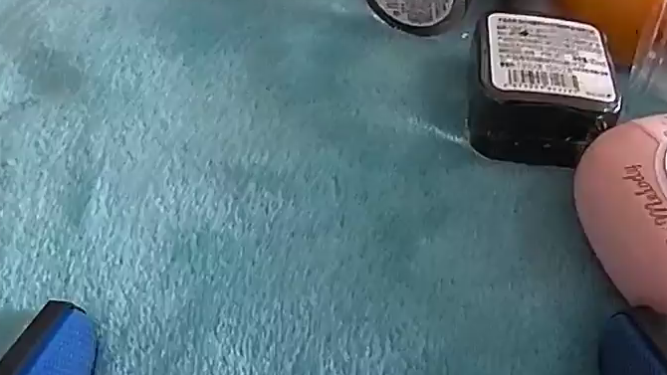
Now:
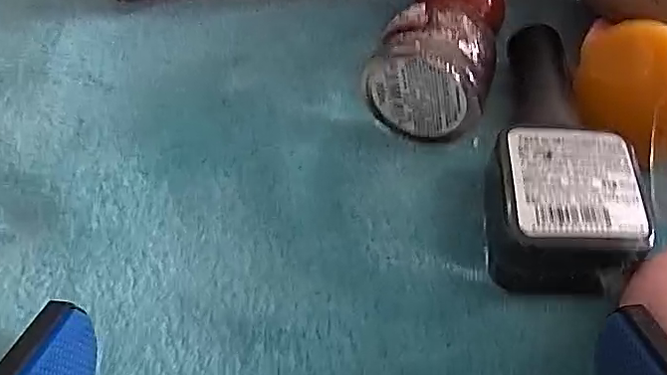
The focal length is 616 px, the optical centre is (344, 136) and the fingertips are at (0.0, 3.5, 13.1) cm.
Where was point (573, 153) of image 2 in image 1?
[547, 34]
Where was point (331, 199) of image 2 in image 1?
[327, 72]
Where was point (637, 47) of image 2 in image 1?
out of view
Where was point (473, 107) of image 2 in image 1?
out of view
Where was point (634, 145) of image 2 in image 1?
[608, 39]
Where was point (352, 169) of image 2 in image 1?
[348, 50]
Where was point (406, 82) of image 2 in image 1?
out of view
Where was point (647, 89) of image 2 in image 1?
out of view
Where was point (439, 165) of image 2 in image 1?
[428, 51]
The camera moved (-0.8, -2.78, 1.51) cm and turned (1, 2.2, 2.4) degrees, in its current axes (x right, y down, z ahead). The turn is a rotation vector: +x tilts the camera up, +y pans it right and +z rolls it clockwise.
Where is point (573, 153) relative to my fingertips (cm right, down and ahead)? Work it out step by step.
Match in image 1: (547, 34)
Lens distortion: small
Corrected for the turn = (547, 34) rotated by (-1, -2.2, -2.4) degrees = (516, 38)
Shift in y = 38 - 153 = -115 px
Pixels from centre = 38 - 136 = -98 px
Depth = (focal length * move down - pixels from centre * move ahead) / shift = (616 * (-2.78) - (-98) * 1.51) / (-115) = (-1712.48 - (-147.98)) / (-115) = -1564.5 / (-115) = 13.6 cm
Right of the camera ~ 5.3 cm
Down from the camera ~ 0.4 cm
Offset = (right, down, depth) - fingertips = (5.3, 0.4, 13.6) - (0.0, 3.5, 13.1) = (5.3, -3.1, 0.5) cm
Between the fingers? no
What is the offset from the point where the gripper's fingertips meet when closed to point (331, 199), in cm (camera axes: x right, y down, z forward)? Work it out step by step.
Match in image 1: (327, 72)
Lens distortion: small
Corrected for the turn = (327, 72) rotated by (-1, -2.2, -2.4) degrees = (301, 84)
Shift in y = 84 - 199 = -115 px
Pixels from centre = 84 - 136 = -52 px
Depth = (focal length * move down - pixels from centre * move ahead) / shift = (616 * (-2.78) - (-52) * 1.51) / (-115) = (-1712.48 - (-78.52)) / (-115) = -1633.96 / (-115) = 14.2 cm
Right of the camera = (x - centre x) * depth / focal length = (331 - 344) * 14.2 / 616 = -0.3 cm
Down from the camera = (y - centre y) * depth / focal length = (199 - 136) * 14.2 / 616 = 1.5 cm
Offset = (right, down, depth) - fingertips = (-0.3, 1.5, 14.2) - (0.0, 3.5, 13.1) = (-0.3, -2.0, 1.1) cm
Between the fingers? no
